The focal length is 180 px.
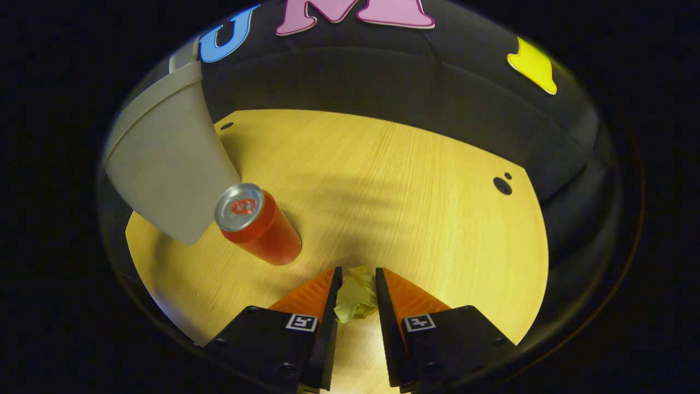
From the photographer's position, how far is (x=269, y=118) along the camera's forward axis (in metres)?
0.461

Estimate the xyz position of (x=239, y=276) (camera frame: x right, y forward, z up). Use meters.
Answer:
(-0.153, 0.180, -0.115)

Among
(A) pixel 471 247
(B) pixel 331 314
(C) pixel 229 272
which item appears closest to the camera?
(B) pixel 331 314

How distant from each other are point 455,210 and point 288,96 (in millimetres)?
570

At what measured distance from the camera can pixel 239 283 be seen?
0.174 metres

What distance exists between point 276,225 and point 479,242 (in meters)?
0.288

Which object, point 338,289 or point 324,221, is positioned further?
point 324,221

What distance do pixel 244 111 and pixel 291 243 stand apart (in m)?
0.689

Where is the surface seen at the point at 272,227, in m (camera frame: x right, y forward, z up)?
(-0.066, 0.134, -0.025)

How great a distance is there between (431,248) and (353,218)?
12.3cm

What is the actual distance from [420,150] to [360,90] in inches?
9.20

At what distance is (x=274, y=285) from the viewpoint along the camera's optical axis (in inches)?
7.04

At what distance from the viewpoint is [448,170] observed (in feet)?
1.035

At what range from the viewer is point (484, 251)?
21.0 centimetres

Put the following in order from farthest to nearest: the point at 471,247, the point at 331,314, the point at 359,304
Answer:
the point at 471,247
the point at 359,304
the point at 331,314

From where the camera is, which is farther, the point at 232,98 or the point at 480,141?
the point at 232,98

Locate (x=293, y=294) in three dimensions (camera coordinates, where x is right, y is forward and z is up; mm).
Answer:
(-39, 96, -70)

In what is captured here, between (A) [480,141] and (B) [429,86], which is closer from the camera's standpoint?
(B) [429,86]

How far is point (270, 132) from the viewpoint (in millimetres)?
407

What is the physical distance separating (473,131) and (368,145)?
29.1cm

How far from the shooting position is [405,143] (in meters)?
0.367

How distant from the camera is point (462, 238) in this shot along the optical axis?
0.226 meters

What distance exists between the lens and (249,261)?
0.641ft
